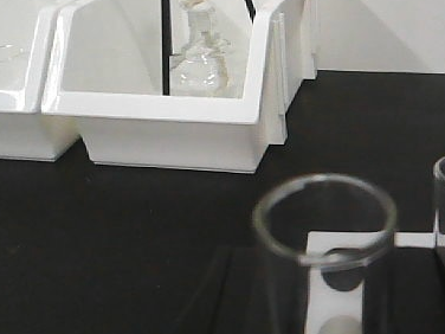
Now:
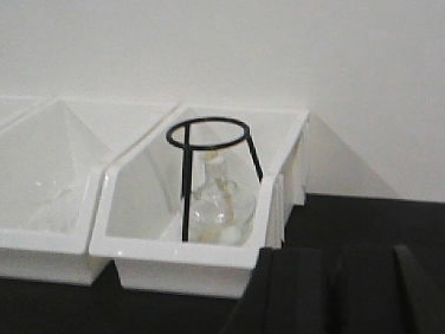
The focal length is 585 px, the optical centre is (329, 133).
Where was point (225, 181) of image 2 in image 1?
[215, 37]
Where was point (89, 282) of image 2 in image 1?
[51, 156]
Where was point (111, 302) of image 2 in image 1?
[76, 176]
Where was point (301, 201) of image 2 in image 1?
[311, 75]
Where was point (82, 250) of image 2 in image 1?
[32, 108]
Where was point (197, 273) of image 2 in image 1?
[179, 136]
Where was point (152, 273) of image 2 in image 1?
[124, 139]
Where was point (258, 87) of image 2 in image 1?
out of view
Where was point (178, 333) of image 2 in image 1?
[156, 206]
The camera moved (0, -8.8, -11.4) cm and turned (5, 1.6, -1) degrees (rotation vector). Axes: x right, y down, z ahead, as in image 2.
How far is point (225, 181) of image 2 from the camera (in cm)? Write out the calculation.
In image 1: (215, 37)
Lens distortion: small
With the camera's turn undone = (215, 37) rotated by (-5, -1.6, 1) degrees = (200, 86)
Disparity in y = 86 − 181 = -95 px
Pixels from centre = 86 − 133 = -47 px
Depth = (focal length × move down − pixels from centre × move ahead) / disparity = (585 × (-8.8) − (-47) × (-11.4)) / (-95) = (-5148 − 535.8) / (-95) = -5683.8 / (-95) = 59.8 cm
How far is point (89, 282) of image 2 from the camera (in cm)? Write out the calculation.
In image 1: (51, 156)
Lens distortion: small
With the camera's turn undone = (51, 156) rotated by (-5, -1.6, 1) degrees = (28, 203)
Disparity in y = 203 − 282 = -79 px
Pixels from centre = 203 − 133 = 70 px
Depth = (focal length × move down − pixels from centre × move ahead) / disparity = (585 × (-8.8) − 70 × (-11.4)) / (-79) = (-5148 − (-798)) / (-79) = -4350 / (-79) = 55.1 cm
